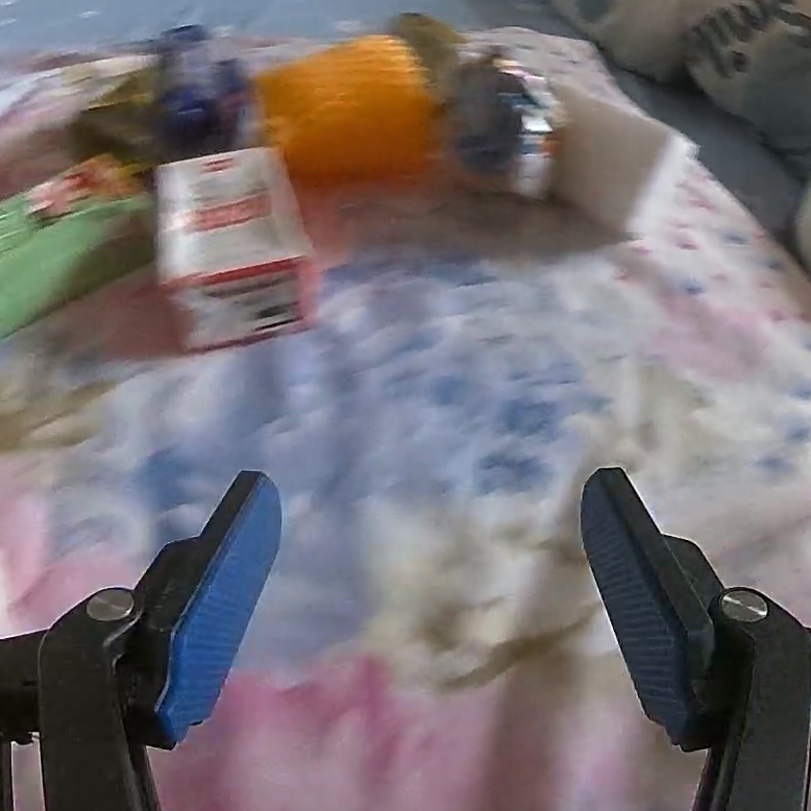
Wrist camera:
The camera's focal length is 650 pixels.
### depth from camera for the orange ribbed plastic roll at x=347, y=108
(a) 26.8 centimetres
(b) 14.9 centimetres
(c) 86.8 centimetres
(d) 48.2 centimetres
a

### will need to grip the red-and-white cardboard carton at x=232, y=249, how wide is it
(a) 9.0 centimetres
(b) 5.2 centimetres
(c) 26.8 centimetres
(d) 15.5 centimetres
b

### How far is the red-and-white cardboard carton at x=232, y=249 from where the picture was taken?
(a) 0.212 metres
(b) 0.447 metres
a

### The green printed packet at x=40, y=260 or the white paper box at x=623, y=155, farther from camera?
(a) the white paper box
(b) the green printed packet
a

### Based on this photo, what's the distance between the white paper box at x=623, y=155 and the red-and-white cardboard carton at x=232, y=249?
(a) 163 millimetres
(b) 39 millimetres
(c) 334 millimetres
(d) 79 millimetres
a

